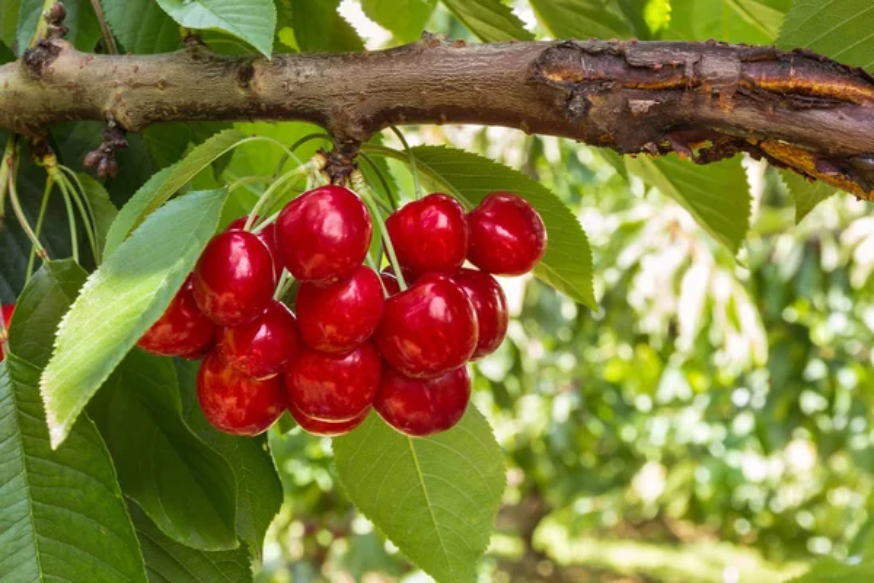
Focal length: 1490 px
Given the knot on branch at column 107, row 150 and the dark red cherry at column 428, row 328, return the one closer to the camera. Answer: dark red cherry
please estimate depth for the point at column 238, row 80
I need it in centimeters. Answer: 36.6
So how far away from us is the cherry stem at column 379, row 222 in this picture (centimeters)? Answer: 35.3
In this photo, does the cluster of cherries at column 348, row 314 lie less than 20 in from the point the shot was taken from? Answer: yep
